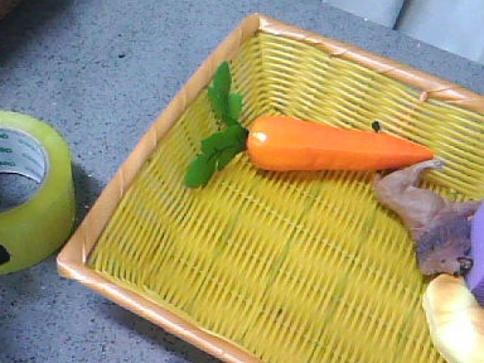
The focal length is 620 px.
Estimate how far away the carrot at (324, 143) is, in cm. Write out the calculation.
Physical span ≈ 12.8 cm
Edges: (246, 143), (415, 143)
Span in the image = 415 - 246 = 169 px
Distance = focal length * physical span / span in the image = 620 * 12.8 / 169 = 47.0 cm
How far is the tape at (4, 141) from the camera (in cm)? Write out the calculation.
Physical span ≈ 11.2 cm
Edges: (8, 111), (36, 262)
Span in the image = sqrt((36 - 8)^2 + (262 - 111)^2) = 154 px
Distance = focal length * physical span / span in the image = 620 * 11.2 / 154 = 45.1 cm
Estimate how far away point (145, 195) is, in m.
0.412
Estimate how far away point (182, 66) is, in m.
0.561
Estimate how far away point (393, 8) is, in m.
0.602
